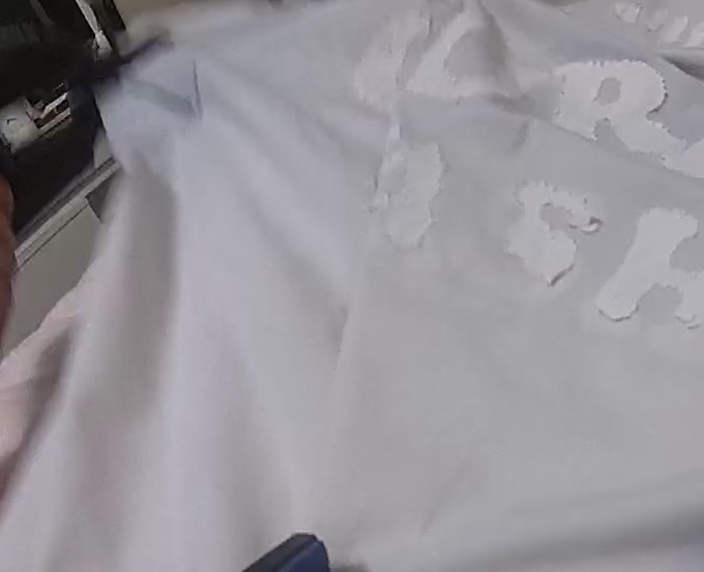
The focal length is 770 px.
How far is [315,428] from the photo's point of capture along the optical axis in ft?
0.702

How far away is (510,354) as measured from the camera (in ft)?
0.665

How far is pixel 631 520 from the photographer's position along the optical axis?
135 millimetres

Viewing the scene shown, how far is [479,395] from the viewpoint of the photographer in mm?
195

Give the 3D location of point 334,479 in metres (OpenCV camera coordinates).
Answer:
(-0.005, 0.049, 0.193)

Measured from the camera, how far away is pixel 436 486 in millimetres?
177

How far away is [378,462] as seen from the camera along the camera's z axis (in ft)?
0.630

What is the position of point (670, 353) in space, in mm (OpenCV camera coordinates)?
(77, 16, 177)

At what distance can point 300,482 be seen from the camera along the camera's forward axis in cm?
19.3

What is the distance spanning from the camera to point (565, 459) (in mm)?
164

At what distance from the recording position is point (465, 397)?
0.197 m

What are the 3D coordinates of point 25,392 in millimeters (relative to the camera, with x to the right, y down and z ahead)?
(-211, 61, 460)
